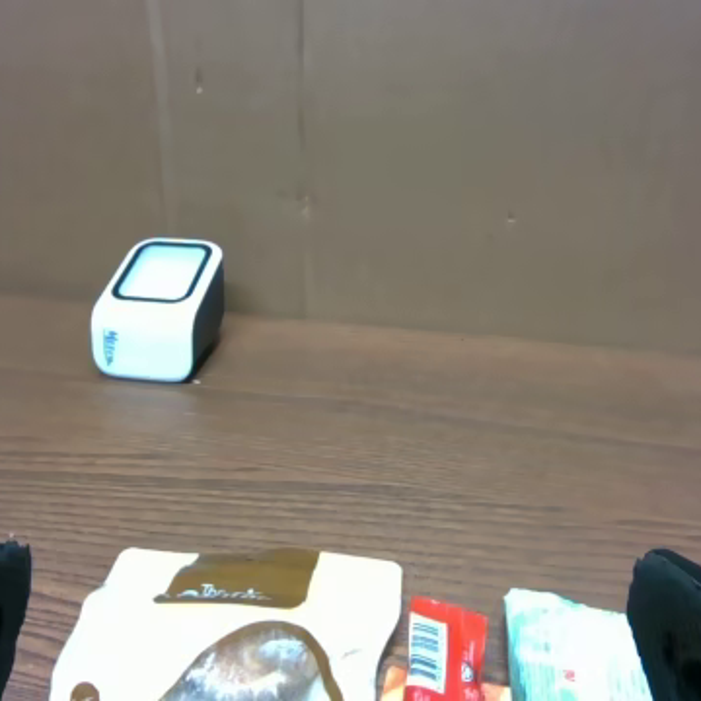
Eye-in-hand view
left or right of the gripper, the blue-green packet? right
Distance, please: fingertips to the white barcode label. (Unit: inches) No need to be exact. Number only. 7
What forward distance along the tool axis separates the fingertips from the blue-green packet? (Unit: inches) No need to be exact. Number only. 5
